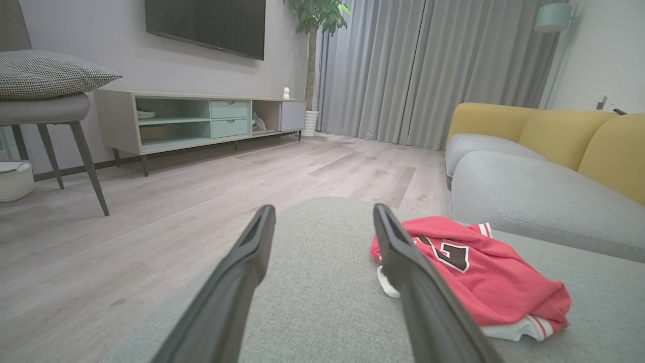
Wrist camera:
<question>Which object lies further away from the lens, the console at column 202, row 119 or the surface at column 495, row 51?</question>
<answer>The surface at column 495, row 51.</answer>
<question>Which object lies further away from the lens, the surface at column 442, row 163 or the TV at column 207, row 22?</question>
<answer>The surface at column 442, row 163.</answer>
<question>Which object lies further away from the lens, the surface at column 550, row 293 or the surface at column 389, row 128?</question>
<answer>The surface at column 389, row 128.</answer>
<question>Which object lies further away from the lens, the surface at column 104, row 73 or the surface at column 118, row 324?</question>
<answer>The surface at column 104, row 73.</answer>
<question>What's the distance from my viewpoint to the surface at column 311, row 86? Give it in metres.</question>
<answer>3.25 m.</answer>
<question>Could you tell me how far apart the console at column 202, row 119 and the TV at column 207, row 22 really are? Give it in metres.</question>
<answer>0.79 m.</answer>
<question>If you stretched a string from the surface at column 389, row 128 straight to the surface at column 118, row 324, how long would it be? Give it in metres.</question>
<answer>3.64 m.</answer>
<question>How far is it from the surface at column 442, row 163 over to the surface at column 104, row 73? Give it in metres.</question>
<answer>2.76 m.</answer>
